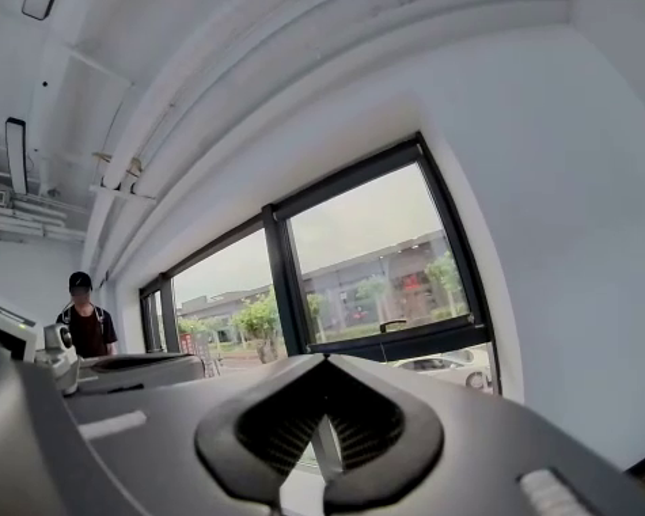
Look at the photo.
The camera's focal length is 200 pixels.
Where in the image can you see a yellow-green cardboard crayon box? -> Yellow-green cardboard crayon box not found
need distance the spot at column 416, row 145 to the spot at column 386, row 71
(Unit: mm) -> 348
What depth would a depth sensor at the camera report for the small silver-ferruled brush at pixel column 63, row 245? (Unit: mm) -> Not visible
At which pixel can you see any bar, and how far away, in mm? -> column 427, row 340, 752 millimeters
